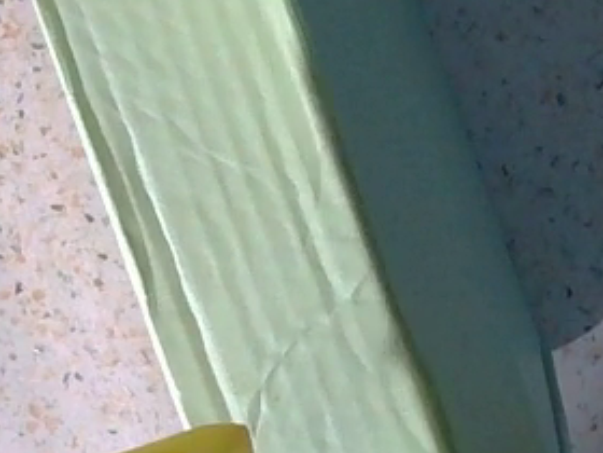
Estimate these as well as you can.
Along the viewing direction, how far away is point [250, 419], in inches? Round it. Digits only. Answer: 4
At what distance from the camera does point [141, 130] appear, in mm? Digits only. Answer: 109
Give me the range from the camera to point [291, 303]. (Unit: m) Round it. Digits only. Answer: 0.11
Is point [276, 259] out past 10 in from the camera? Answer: no
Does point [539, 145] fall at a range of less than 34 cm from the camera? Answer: yes
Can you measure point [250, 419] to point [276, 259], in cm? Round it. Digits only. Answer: 2
